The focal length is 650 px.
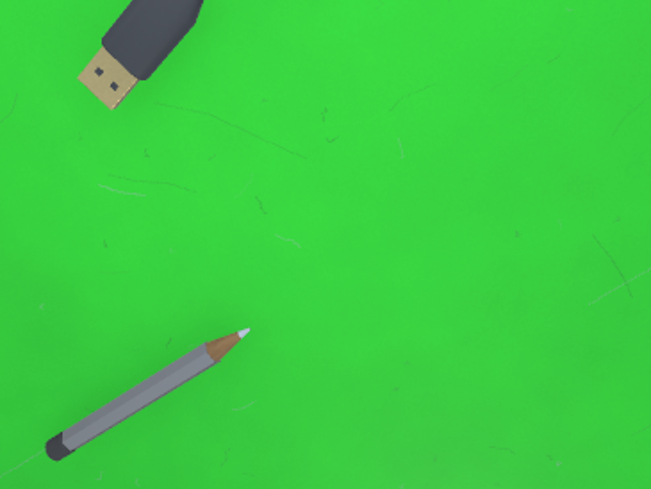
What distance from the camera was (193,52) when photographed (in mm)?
178

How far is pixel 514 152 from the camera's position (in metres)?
0.184

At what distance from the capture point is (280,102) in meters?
0.181

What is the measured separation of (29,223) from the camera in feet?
0.641

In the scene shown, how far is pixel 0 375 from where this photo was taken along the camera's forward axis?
0.214 meters

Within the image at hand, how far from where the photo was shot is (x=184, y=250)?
196 millimetres

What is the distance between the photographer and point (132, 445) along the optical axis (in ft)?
0.725

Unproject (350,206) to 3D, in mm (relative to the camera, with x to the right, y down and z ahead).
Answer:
(7, -11, 190)

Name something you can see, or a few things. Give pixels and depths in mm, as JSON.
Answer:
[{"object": "pencil", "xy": [141, 395], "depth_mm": 205}, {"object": "plug", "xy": [143, 36], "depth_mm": 167}]

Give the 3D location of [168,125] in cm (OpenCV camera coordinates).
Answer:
(-4.5, -3.3, 18.4)

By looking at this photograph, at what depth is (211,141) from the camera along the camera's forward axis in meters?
0.185
